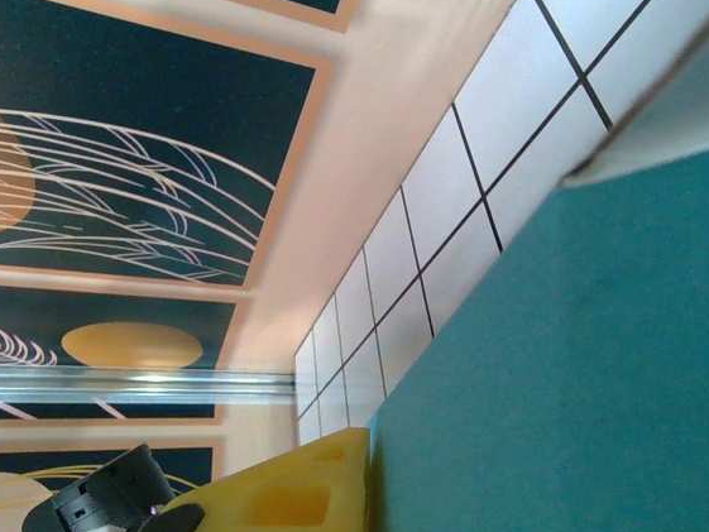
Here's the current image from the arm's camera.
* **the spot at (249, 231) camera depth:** 51 centimetres
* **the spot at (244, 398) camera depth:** 81 centimetres
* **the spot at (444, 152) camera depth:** 40 centimetres
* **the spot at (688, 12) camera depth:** 21 centimetres
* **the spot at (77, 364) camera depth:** 72 centimetres
